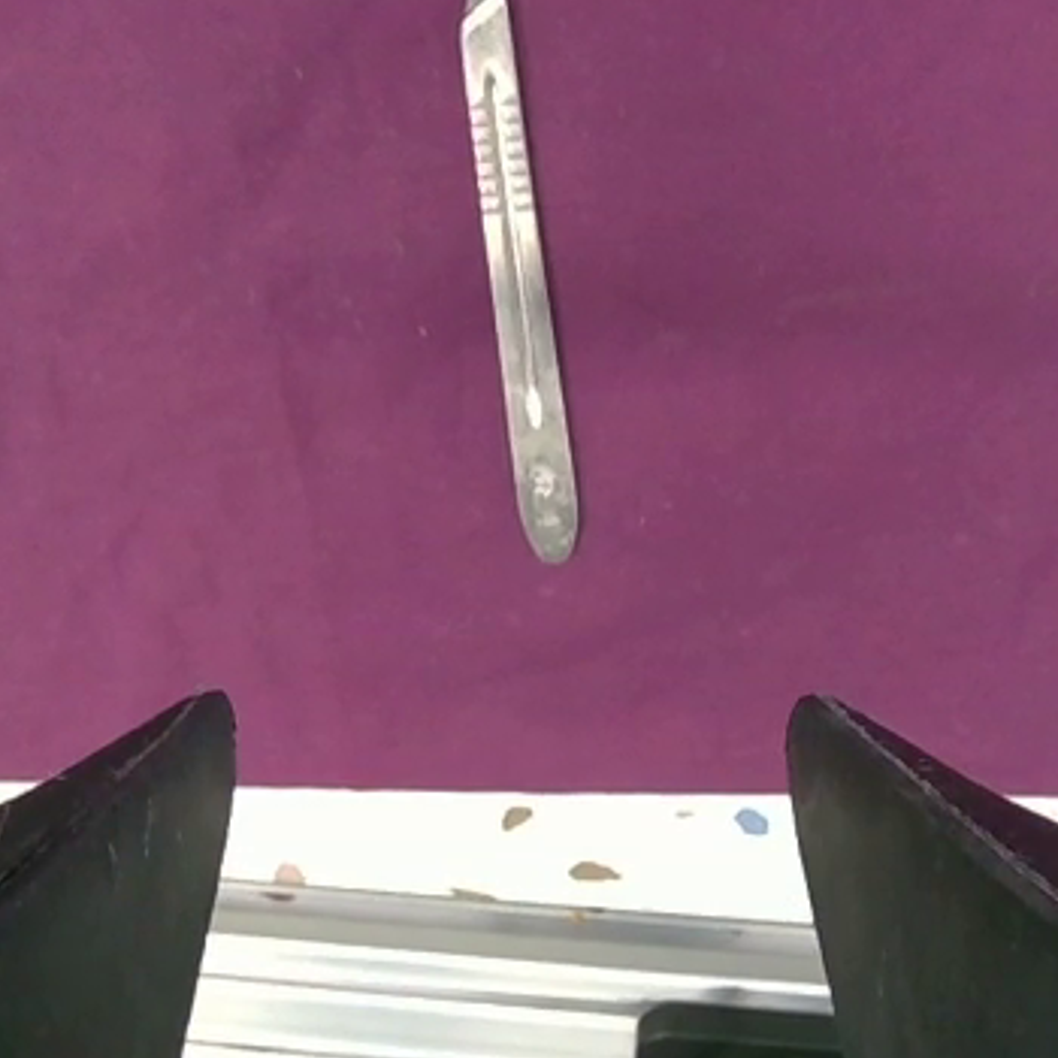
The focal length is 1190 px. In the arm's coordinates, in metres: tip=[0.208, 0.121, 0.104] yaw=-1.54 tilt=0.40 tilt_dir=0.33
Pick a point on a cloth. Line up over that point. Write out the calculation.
Cloth: pixel (929, 131)
Spot straight below the gripper: (573, 442)
Error right in the image ≈ 0.059 m
Error up in the image ≈ 0.059 m
Image right, in the arm's axes = (cos(yaw), sin(yaw)) = (cos(-1.54), sin(-1.54)) = (0.031, -1.000)
Image up, in the arm's axes = (-sin(yaw), cos(yaw)) = (1.000, 0.031)
Move = error right * image right + error up * image up = 0.059 * (0.031, -1.000) + 0.059 * (1.000, 0.031) = (0.061, -0.057) m
New position = tip + move = (0.208, 0.121) + (0.061, -0.057) = (0.269, 0.064) m
Length of the move = sqrt(0.061^2 + (-0.057)^2) = 0.083 m
Lined up before the move (within 0.02 m)? 0.083 >= 0.02, so no
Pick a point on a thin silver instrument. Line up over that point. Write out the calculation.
Thin silver instrument: pixel (527, 334)
Spot straight below the gripper: (573, 442)
Error right in the image ≈ -0.008 m
Error up in the image ≈ 0.022 m
Image right, in the arm's axes = (cos(yaw), sin(yaw)) = (cos(-1.54), sin(-1.54)) = (0.031, -1.000)
Image up, in the arm's axes = (-sin(yaw), cos(yaw)) = (1.000, 0.031)
Move = error right * image right + error up * image up = -0.008 * (0.031, -1.000) + 0.022 * (1.000, 0.031) = (0.022, 0.009) m
New position = tip + move = (0.208, 0.121) + (0.022, 0.009) = (0.230, 0.130) m
Length of the move = sqrt(0.022^2 + 0.009^2) = 0.024 m
Lined up before the move (within 0.02 m)? 0.024 >= 0.02, so no
